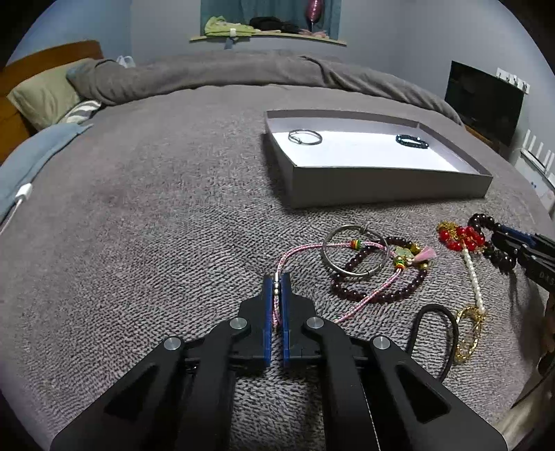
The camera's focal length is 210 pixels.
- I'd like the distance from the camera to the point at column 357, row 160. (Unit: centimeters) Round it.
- 23 centimeters.
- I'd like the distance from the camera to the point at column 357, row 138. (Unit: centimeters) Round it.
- 29 centimeters.
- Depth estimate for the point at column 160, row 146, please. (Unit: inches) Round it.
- 10 inches.
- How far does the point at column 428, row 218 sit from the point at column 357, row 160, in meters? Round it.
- 0.11 meters.
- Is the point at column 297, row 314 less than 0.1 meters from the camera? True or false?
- True.
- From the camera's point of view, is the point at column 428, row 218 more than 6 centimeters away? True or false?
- True.
